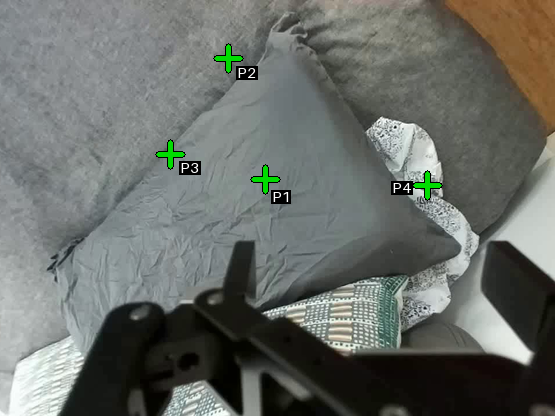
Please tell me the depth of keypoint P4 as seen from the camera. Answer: approximately 26 inches
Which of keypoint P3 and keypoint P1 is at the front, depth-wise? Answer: keypoint P1
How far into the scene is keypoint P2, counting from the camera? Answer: approximately 27 inches
